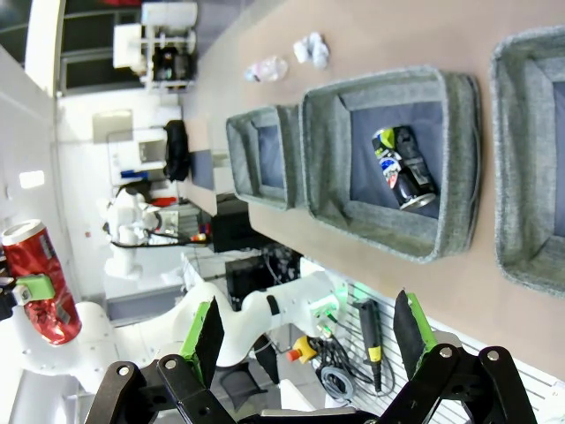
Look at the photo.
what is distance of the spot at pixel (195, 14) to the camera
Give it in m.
4.27 m.
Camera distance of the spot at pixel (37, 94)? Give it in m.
3.79 m.
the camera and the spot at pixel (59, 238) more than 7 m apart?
No.
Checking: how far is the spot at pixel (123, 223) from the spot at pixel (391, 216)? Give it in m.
1.44 m.
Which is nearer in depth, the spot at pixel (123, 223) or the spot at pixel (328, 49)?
The spot at pixel (328, 49).
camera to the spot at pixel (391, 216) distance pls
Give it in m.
0.48 m.
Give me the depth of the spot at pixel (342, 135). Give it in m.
0.54 m.
